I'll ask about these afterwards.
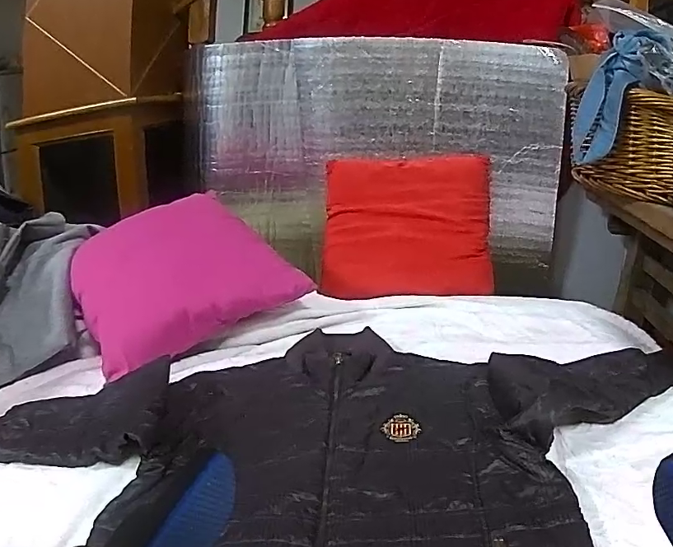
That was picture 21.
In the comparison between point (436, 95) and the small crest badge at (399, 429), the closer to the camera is the small crest badge at (399, 429).
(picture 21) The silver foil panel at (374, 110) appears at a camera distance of 125.9 cm.
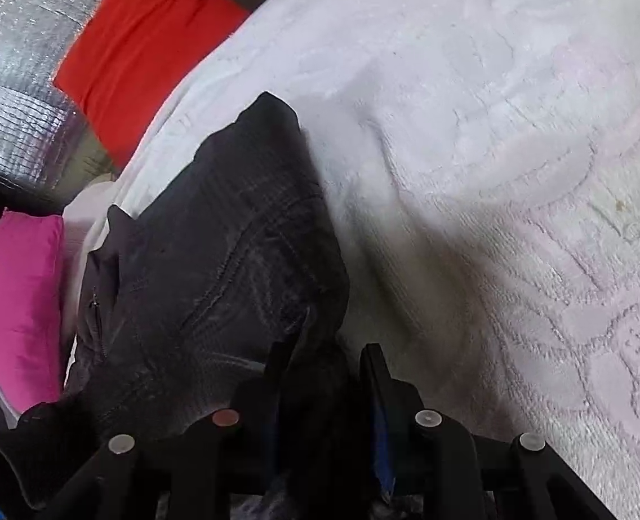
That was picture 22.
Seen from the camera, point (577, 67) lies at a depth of 10.5 cm.
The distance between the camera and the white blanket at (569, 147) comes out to 10.3 cm.
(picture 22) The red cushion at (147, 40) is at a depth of 49.6 cm.
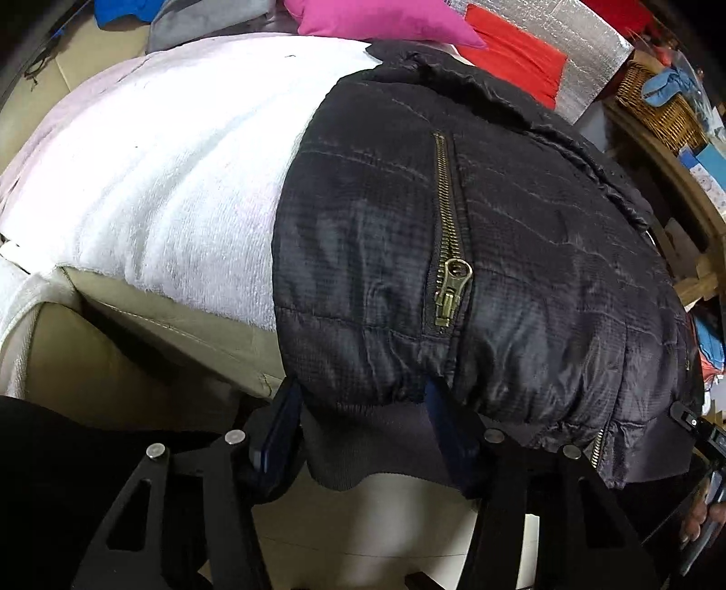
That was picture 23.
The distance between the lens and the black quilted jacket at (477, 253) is 12.2 cm.
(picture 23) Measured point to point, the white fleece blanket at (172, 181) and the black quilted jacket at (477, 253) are 16.4 cm apart.
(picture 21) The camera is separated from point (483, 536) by 42.5 cm.
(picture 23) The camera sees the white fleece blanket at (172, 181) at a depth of 11.4 cm.
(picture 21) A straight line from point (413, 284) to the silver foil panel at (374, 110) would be 47.6 cm long.
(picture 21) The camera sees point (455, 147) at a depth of 125.9 cm.
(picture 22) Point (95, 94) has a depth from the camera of 56.6 cm.
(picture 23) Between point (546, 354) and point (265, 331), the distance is 14.0 cm.
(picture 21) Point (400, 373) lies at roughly 72.7 cm from the camera.
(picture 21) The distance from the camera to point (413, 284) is 110.7 cm.
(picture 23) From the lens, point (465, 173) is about 14.8 cm away.
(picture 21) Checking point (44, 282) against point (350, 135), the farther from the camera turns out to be point (350, 135).
